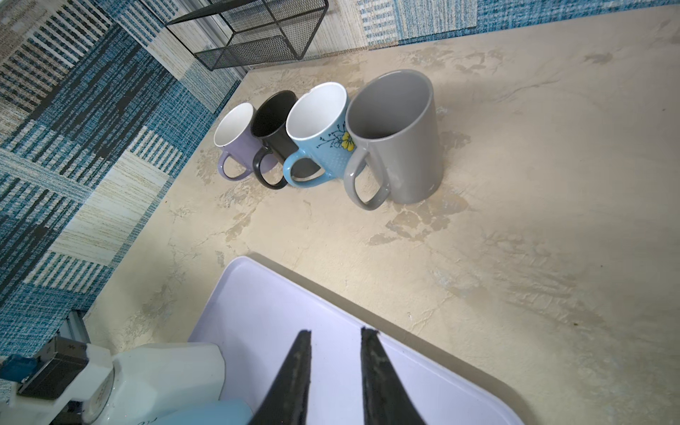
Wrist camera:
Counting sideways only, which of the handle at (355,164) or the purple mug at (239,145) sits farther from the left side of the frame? The handle.
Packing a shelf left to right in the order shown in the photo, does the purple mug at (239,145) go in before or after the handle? Before.
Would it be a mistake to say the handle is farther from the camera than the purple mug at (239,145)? Yes.
